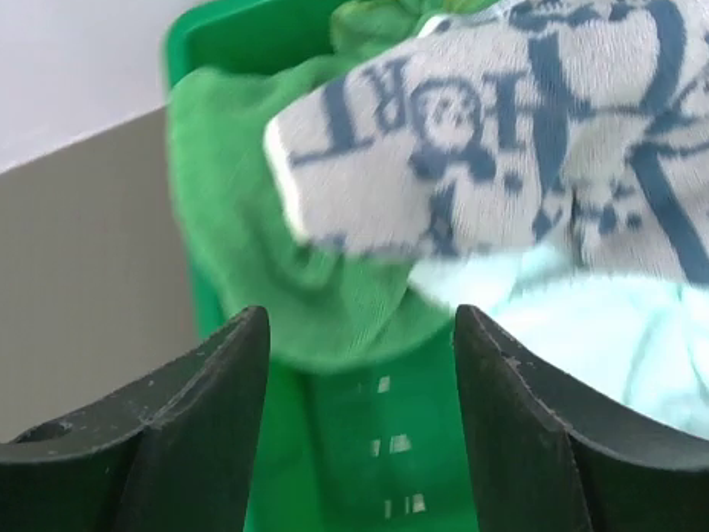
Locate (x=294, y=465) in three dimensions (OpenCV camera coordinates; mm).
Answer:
(-24, 81, 248)

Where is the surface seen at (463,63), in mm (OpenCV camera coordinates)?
(38, -70, 204)

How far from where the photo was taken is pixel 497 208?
21.1cm

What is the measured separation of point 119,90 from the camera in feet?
1.034

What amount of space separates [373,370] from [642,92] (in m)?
0.153

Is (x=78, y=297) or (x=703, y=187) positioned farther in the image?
(x=78, y=297)

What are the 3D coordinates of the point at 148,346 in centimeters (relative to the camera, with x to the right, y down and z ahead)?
(-10.1, 3.9, 29.9)

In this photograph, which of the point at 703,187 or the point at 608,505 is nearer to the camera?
the point at 608,505

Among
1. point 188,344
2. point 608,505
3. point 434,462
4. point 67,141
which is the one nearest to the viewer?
point 608,505

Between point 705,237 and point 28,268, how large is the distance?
325 millimetres

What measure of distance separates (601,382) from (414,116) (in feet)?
0.407

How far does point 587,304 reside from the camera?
9.02 inches

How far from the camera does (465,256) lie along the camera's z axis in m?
0.225

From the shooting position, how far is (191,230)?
0.224 meters

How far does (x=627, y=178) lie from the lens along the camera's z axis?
227 millimetres

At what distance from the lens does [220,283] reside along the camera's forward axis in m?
0.224

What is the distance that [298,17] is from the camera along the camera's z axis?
26.3 cm

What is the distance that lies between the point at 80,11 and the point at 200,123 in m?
0.092

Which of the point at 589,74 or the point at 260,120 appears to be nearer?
the point at 589,74

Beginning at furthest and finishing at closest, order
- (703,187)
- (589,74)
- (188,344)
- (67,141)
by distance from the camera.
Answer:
(67,141)
(188,344)
(703,187)
(589,74)

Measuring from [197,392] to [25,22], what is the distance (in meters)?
0.240

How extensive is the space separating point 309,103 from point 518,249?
0.312 ft

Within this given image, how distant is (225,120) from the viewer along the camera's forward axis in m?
0.229
